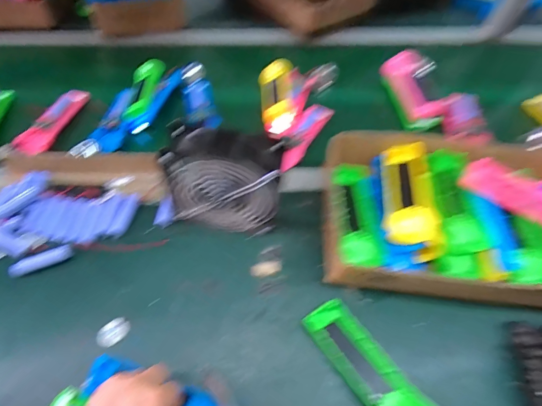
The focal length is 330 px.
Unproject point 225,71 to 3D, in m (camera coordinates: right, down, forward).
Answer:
(-0.136, -0.383, 0.942)

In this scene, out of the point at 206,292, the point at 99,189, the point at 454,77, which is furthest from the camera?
the point at 454,77

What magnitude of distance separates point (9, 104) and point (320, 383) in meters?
0.722

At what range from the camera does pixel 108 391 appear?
10.64 inches

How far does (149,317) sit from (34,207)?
0.248 meters

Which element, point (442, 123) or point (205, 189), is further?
point (442, 123)

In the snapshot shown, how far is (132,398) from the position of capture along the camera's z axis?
0.263 meters

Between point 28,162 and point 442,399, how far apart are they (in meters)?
0.641

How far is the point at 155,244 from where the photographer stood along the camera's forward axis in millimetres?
447

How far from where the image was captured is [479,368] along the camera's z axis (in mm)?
393

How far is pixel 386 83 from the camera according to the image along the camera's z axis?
693 millimetres

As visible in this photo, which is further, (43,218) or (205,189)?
(43,218)

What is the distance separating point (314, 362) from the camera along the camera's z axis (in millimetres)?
384

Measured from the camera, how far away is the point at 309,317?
1.320ft

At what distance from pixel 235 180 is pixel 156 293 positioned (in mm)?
180

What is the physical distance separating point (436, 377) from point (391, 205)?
0.206 m

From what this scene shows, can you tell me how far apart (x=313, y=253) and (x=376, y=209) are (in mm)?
103

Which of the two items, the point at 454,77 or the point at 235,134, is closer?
the point at 235,134

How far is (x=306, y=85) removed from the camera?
64.9 centimetres

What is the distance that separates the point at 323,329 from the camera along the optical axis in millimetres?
397

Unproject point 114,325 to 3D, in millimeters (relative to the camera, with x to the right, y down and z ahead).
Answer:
(-194, 152, 386)

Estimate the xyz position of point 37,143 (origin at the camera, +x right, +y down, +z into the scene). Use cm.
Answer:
(-41.4, -10.5, 53.8)

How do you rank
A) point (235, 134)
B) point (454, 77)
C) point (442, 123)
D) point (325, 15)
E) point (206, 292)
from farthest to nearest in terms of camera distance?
point (454, 77)
point (325, 15)
point (442, 123)
point (206, 292)
point (235, 134)
